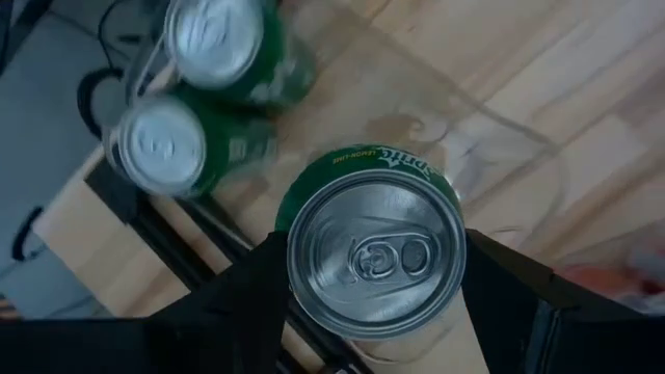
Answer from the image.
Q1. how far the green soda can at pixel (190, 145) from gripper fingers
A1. 13.0 cm

